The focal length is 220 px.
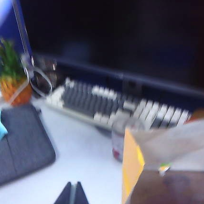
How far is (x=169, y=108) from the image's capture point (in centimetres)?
63.3

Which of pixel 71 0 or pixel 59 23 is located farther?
pixel 59 23

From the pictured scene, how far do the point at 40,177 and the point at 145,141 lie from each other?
14.20 inches

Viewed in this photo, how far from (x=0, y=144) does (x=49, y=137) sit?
0.130 meters

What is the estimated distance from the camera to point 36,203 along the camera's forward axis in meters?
0.468

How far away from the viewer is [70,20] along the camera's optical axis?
21.57 inches

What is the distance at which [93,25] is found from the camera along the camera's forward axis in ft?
1.710

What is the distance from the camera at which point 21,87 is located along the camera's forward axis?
70.9cm

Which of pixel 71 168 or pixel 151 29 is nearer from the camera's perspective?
pixel 151 29

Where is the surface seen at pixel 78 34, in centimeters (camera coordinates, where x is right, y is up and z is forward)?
(-6.0, 17.4, 55.8)

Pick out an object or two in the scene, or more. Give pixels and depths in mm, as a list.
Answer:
- pineapple [12, 80]: 689 mm

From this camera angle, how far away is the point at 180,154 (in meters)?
0.271

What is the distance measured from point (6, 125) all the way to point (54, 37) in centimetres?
29.4

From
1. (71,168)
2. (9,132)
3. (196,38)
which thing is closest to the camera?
(196,38)

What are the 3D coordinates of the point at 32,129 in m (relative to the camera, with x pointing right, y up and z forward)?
(-0.201, -0.079, 0.625)

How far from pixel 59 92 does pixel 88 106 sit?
0.135 meters

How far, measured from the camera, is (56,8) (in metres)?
0.551

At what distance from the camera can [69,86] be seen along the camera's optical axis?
0.764 m
